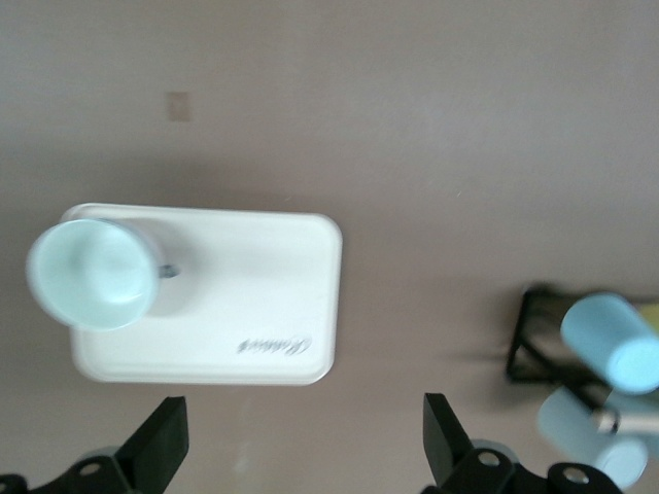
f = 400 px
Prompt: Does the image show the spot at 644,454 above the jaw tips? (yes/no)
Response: No.

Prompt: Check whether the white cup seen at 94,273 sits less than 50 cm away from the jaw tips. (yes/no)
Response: Yes.

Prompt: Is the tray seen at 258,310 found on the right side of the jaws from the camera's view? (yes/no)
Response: No.

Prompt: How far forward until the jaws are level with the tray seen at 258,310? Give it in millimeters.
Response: 323 mm.

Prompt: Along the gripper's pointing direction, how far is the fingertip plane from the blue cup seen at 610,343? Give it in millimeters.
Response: 223 mm.

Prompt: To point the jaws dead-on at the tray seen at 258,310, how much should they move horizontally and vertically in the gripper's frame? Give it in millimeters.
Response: 81 mm to the left, then 38 mm down.

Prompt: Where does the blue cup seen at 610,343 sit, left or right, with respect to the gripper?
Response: Right.

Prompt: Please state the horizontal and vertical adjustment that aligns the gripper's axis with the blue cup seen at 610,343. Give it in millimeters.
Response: 284 mm to the right, then 48 mm down.

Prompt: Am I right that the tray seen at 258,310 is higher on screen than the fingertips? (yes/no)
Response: Yes.

